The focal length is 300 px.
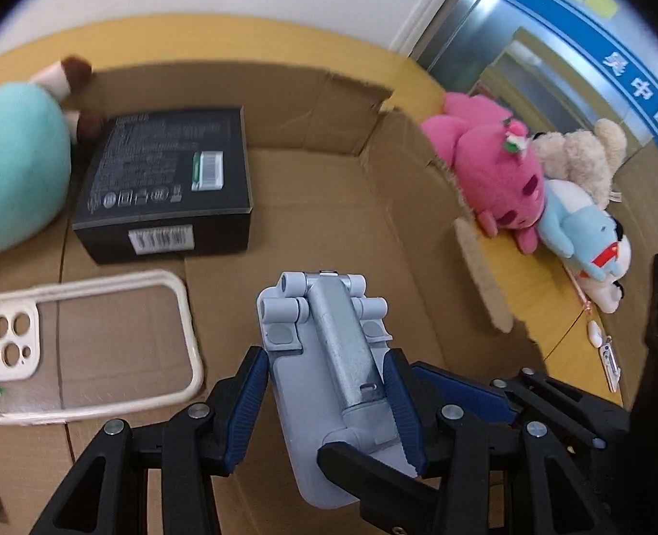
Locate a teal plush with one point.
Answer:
(0, 178)

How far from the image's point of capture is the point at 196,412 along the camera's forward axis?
7.3cm

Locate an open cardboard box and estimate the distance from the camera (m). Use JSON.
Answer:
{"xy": [323, 192], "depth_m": 0.234}

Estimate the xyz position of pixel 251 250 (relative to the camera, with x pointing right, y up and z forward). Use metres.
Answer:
(-0.049, 0.011, 0.184)

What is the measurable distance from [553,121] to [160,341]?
2.496 feet

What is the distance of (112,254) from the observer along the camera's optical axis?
0.135m

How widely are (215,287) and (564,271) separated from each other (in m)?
0.542

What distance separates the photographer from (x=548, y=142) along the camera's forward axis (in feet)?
1.230

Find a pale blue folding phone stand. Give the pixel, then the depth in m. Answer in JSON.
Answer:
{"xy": [323, 351], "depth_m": 0.122}

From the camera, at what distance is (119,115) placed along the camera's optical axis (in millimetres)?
145

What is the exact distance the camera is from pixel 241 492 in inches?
4.51

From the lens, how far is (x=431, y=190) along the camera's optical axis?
206mm

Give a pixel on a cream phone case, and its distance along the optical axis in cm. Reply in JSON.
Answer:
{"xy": [86, 346], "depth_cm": 11.5}

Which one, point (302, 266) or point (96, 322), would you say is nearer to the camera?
point (96, 322)

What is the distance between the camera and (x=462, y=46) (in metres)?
0.578

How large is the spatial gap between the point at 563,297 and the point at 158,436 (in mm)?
514

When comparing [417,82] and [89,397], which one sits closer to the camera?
[89,397]

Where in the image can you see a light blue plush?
(584, 230)

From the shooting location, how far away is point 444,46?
615mm

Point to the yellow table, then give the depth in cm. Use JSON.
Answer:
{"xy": [564, 327], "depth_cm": 32.2}

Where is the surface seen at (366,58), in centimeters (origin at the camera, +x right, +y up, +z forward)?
(8.0, 43.7, 50.5)

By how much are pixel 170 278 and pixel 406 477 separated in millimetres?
150

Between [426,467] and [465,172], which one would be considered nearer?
[426,467]
